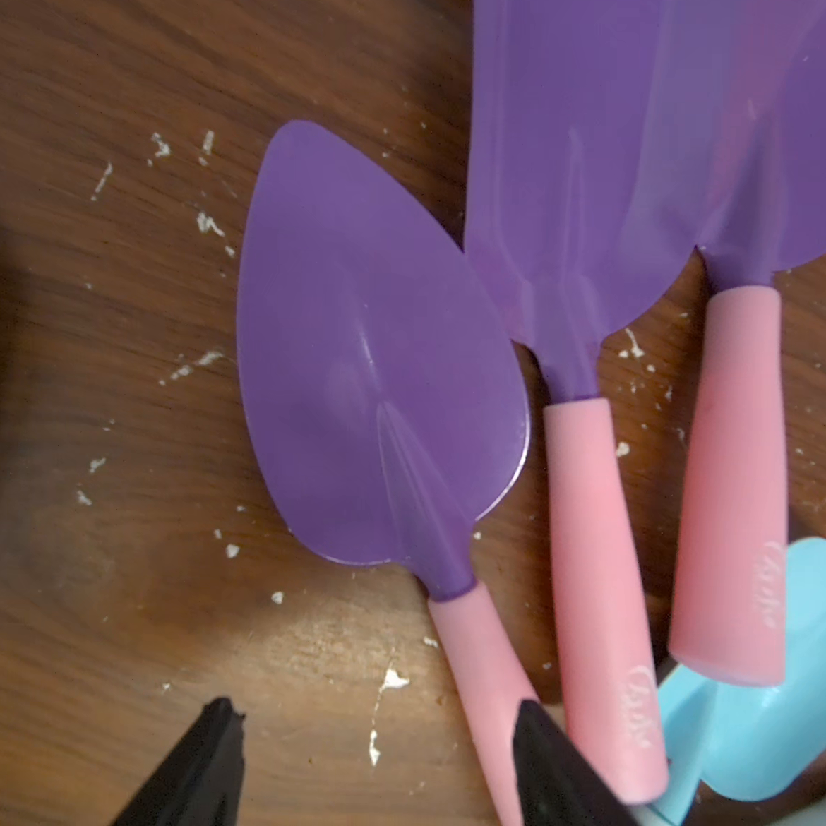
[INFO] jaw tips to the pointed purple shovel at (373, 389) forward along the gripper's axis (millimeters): 53
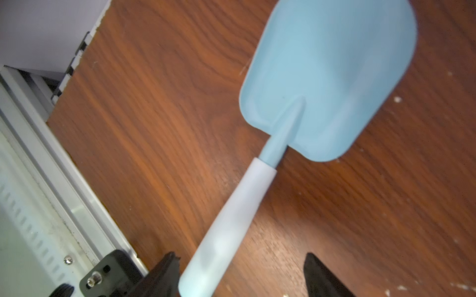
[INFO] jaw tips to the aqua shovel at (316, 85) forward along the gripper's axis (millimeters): 52
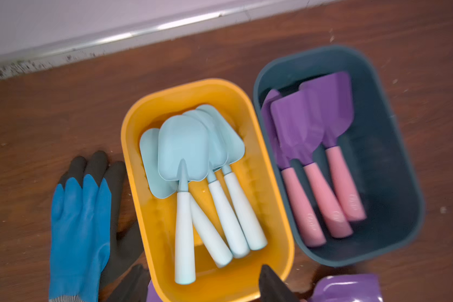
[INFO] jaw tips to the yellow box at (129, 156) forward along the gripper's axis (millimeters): 137
